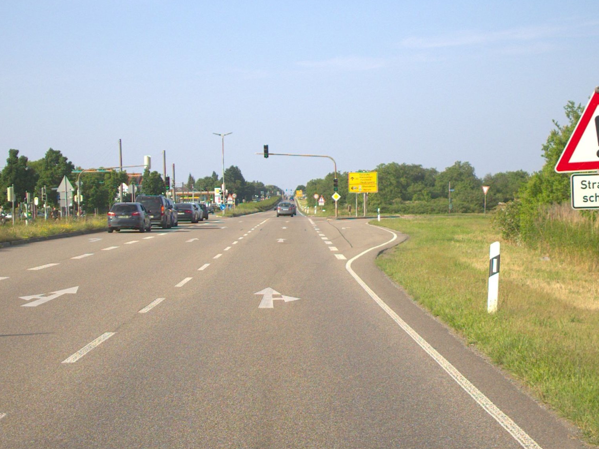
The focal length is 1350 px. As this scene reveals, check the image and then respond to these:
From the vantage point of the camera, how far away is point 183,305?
1922 cm

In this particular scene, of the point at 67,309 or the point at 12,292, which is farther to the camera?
the point at 12,292

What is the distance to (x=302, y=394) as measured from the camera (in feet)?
34.5

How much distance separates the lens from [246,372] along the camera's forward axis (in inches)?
470

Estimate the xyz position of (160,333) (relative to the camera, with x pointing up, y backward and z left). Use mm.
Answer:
(-1227, -15306, 1572)

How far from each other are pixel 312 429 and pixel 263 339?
18.8 ft

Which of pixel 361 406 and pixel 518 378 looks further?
pixel 518 378

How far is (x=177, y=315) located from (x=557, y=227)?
21716mm

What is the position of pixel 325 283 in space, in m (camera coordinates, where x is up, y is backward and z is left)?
(-1.07, -25.03, -0.49)

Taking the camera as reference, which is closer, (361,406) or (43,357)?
(361,406)

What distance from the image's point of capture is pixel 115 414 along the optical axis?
946 cm

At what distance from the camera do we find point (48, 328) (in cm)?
1568

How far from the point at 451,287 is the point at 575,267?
784 centimetres

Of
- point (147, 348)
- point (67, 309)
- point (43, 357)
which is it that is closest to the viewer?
point (43, 357)

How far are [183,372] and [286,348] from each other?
2.10 meters

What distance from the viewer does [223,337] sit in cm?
1498

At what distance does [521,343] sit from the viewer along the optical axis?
13.2 meters

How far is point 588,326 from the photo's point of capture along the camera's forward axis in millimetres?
15883

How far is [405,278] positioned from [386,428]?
17309mm

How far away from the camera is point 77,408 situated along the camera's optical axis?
983cm

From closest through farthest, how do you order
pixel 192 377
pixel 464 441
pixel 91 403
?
pixel 464 441
pixel 91 403
pixel 192 377

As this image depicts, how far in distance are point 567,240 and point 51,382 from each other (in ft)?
84.0

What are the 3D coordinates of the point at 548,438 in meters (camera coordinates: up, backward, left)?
(-1.36, -8.70, -1.60)
